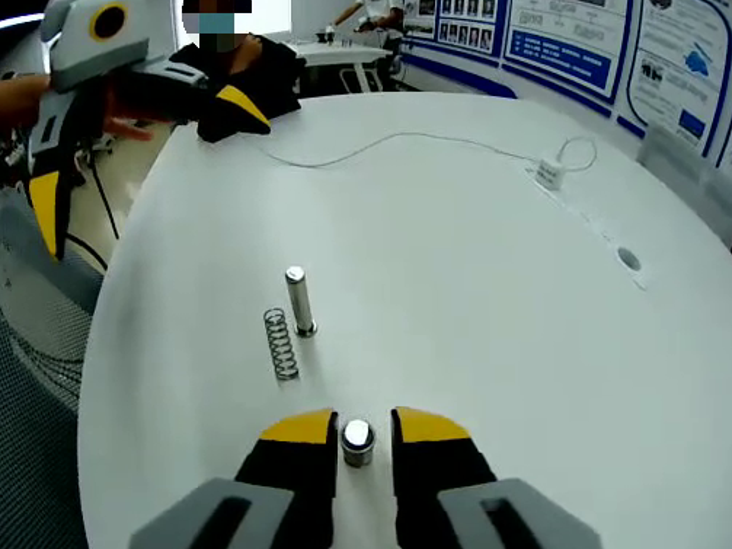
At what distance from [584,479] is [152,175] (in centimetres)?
63.6

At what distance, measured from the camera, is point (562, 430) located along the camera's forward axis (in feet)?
0.521

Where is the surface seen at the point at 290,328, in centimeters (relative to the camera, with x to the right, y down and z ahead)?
(-5.5, 3.9, 21.7)

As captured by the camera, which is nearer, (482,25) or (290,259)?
(290,259)

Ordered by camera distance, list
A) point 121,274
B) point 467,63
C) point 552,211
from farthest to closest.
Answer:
point 467,63, point 552,211, point 121,274

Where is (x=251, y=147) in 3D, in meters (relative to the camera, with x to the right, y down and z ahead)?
(-0.186, -0.204, 0.443)

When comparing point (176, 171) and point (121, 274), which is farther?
point (176, 171)

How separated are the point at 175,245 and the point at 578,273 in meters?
0.421

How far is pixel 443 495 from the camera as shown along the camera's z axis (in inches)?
2.05

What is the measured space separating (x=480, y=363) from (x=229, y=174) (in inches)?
15.09

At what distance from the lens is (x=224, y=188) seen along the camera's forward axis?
0.353 meters

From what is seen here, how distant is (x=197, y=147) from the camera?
463 millimetres

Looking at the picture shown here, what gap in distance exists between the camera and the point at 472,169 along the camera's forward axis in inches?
15.88

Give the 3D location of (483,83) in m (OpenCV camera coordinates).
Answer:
(1.152, -1.850, 2.421)

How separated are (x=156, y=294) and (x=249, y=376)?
0.424 feet

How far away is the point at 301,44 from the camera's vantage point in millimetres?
2405

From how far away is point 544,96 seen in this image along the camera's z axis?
1.835m

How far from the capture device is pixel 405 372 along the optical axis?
195mm

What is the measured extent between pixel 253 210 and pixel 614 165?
30.40 inches

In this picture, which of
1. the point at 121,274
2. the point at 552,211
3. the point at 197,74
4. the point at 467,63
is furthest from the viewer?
the point at 467,63

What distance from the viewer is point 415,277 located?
255mm

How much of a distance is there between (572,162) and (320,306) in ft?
1.844

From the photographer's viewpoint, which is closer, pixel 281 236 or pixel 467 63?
pixel 281 236
